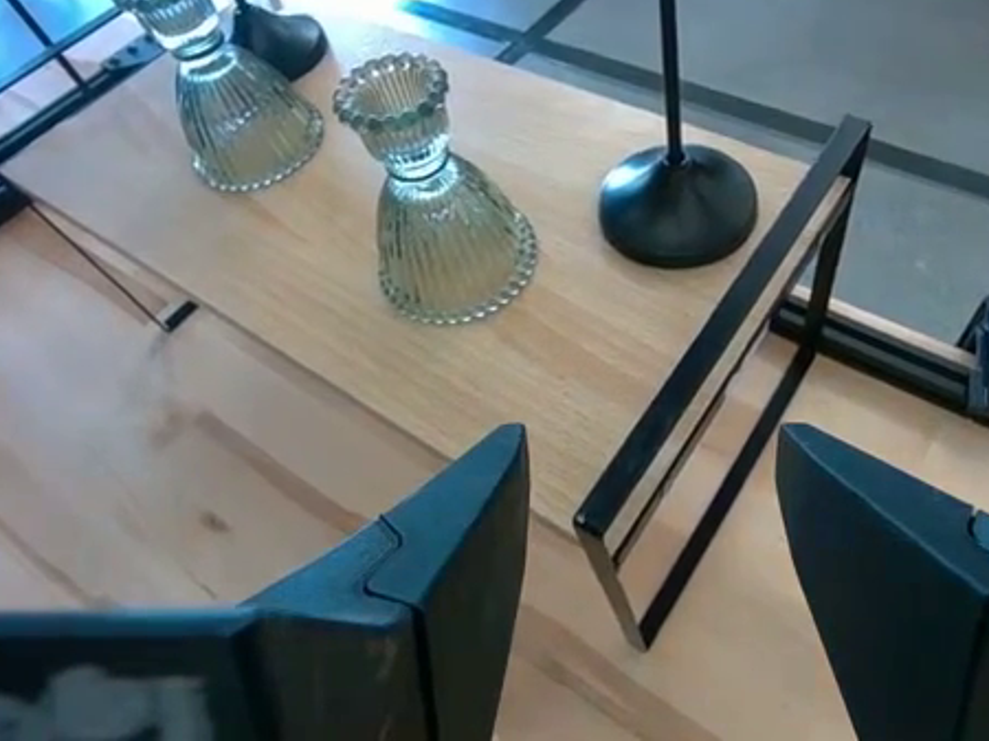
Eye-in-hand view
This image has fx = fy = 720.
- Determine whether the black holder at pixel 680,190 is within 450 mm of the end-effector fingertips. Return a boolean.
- true
